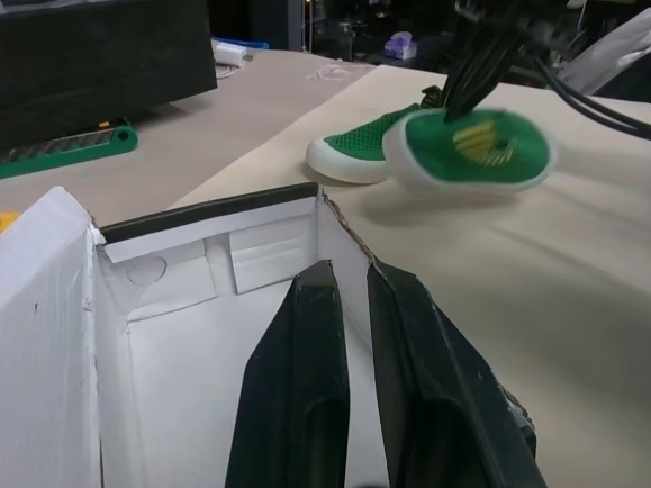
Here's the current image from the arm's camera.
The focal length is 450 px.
Is the spot at (344, 235) farther from the camera than the spot at (54, 124), or is it the other way around?
[1] the spot at (344, 235)
[2] the spot at (54, 124)
Answer: 2
Who's closer to the camera, the spot at (527, 240) or the spot at (139, 470)?
[1] the spot at (527, 240)
[2] the spot at (139, 470)
Answer: 2
Going by depth from the camera, is the spot at (289, 328) the nearer one relative to the spot at (1, 368)?
[1] No
[2] Yes
Answer: 2
What distance separates the spot at (139, 470) from the spot at (527, 240)?
[1] 28.7 centimeters
[2] 82.6 centimeters
[3] 48.7 centimeters
[4] 140.3 centimeters
Answer: 1
Distance of the spot at (344, 235) relative to the spot at (1, 368)?
[1] 15.6 centimeters
[2] 7.3 centimeters
[3] 5.0 centimeters
[4] 10.7 centimeters
Answer: 1
